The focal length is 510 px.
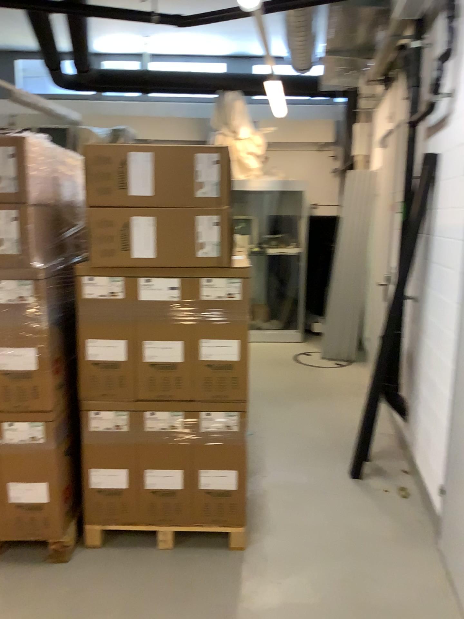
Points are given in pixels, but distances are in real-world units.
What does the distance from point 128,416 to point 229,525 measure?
0.73m

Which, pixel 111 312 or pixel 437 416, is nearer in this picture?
pixel 111 312

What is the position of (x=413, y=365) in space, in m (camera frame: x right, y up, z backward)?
(1.18, -0.40, -3.32)

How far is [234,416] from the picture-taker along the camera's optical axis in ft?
7.79

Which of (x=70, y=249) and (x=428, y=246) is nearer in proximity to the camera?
(x=70, y=249)

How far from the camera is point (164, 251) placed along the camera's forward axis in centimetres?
223

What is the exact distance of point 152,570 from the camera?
2326 mm

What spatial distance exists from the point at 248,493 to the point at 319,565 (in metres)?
0.66

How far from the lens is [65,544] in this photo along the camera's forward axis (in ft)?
7.93

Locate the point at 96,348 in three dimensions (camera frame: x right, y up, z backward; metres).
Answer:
(-0.61, -0.21, -2.32)

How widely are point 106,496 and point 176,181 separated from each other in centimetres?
150

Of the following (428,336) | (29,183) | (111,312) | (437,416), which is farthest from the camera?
(428,336)

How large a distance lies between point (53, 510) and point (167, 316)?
1.03 metres

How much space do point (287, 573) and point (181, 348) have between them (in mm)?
1125

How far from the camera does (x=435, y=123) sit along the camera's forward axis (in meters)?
2.65

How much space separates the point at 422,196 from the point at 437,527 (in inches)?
74.9

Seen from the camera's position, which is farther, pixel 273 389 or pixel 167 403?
pixel 273 389

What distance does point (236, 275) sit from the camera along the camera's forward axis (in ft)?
7.53

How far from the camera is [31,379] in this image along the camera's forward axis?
2201mm

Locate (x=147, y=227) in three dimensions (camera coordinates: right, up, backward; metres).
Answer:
(-0.36, 0.32, -2.21)

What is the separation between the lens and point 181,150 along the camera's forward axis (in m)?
2.16

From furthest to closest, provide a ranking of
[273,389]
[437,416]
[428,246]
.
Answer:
1. [273,389]
2. [428,246]
3. [437,416]

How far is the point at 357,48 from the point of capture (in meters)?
4.23
